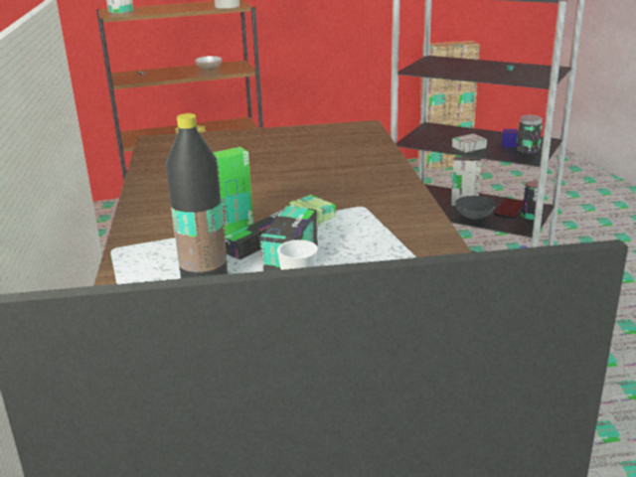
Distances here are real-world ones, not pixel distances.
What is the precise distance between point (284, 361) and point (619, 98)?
145.88 inches

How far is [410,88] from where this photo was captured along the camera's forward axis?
4.30m

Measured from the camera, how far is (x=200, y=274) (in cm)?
129.5

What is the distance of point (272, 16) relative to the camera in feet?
12.77

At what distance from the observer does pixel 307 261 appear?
4.031ft

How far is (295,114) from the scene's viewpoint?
13.654 feet

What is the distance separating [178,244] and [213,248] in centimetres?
6.3

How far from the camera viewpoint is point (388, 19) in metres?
4.08

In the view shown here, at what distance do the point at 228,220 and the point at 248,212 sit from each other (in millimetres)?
47

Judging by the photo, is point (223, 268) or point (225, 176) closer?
point (223, 268)

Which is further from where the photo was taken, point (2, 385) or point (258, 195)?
point (258, 195)

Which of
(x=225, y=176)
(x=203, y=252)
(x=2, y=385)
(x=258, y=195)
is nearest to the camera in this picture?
(x=2, y=385)

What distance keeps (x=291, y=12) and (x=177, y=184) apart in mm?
2915

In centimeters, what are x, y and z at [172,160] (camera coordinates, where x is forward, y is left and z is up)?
(121.8, 24.3, 13.0)

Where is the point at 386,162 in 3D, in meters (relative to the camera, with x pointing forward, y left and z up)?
(1.876, -0.175, 0.196)

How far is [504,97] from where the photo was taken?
4.50m

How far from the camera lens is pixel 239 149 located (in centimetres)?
145.3
